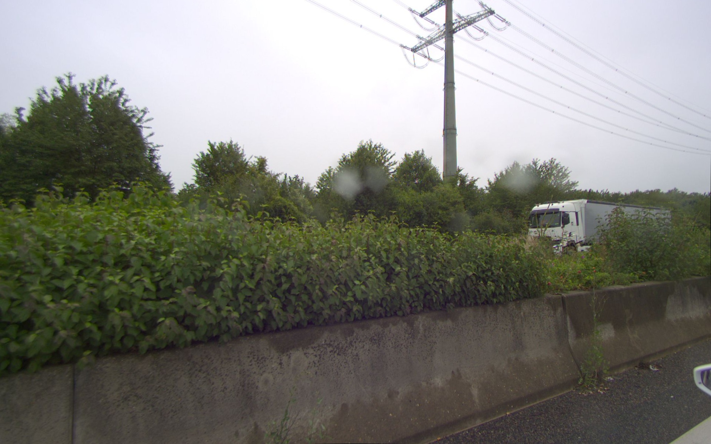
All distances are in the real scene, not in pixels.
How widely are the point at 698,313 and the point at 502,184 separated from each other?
138 ft

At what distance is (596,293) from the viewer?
13.3 feet

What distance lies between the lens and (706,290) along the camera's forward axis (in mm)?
5670

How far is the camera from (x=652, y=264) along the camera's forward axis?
16.9ft

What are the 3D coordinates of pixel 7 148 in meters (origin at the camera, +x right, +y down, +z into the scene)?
(-21.68, -4.52, 22.53)

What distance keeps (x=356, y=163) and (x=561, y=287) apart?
2432 cm

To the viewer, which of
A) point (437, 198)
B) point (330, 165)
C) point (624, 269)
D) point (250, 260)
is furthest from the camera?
point (330, 165)

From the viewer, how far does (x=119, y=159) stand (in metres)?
23.6

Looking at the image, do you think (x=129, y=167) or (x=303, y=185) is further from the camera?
(x=303, y=185)

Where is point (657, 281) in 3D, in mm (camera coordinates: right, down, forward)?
(3985, 727, 4862)

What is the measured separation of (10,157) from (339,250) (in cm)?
3054

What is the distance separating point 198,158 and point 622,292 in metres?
30.6

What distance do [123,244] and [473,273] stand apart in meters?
2.64

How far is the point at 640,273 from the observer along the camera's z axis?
17.5 ft

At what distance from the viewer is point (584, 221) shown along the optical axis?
2576 cm

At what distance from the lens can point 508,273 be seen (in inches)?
129

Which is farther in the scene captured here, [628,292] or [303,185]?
[303,185]

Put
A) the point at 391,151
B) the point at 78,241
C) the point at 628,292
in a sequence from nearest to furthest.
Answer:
the point at 78,241, the point at 628,292, the point at 391,151

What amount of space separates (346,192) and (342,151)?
395 inches

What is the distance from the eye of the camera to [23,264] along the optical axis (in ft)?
6.02

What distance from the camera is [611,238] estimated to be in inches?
227

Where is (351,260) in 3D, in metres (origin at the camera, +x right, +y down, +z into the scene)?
(-0.05, 0.25, 2.66)

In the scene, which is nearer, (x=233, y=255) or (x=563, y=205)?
(x=233, y=255)
